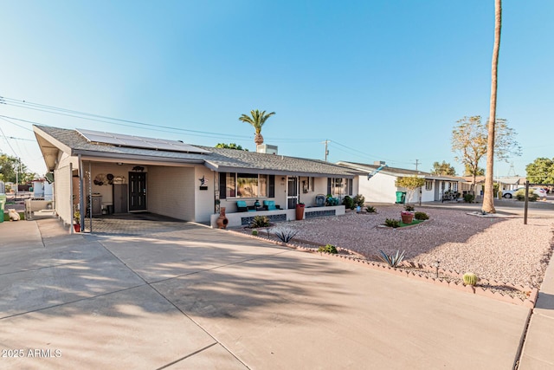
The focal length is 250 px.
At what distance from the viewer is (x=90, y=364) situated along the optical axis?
222cm

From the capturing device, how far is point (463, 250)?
7.56m

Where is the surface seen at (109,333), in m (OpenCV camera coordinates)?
(-1.81, 1.60, 2.71)

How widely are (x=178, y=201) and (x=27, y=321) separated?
29.6ft

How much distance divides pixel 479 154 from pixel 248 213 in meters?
30.9

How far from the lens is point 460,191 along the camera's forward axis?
38.1 meters

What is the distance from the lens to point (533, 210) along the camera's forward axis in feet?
65.7

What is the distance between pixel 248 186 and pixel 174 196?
3.56 m

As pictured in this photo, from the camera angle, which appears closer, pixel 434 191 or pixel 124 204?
pixel 124 204

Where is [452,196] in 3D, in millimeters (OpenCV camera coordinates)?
(20967, 1346, 29969)

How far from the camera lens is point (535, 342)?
9.00 ft

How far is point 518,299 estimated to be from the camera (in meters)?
3.81

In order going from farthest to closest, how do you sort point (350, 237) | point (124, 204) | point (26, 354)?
point (124, 204) → point (350, 237) → point (26, 354)

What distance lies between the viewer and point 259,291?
3.93 m

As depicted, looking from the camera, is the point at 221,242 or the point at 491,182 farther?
the point at 491,182

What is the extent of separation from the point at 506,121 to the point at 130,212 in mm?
38364

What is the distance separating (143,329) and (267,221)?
8.11 meters

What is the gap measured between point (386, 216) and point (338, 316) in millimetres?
13651

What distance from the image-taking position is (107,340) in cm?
258

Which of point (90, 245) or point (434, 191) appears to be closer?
point (90, 245)

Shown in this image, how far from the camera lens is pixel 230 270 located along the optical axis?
486 cm

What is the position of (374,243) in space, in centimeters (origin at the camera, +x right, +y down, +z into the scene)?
(333, 198, 856)

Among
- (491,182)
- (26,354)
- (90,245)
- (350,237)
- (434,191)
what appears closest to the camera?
(26,354)
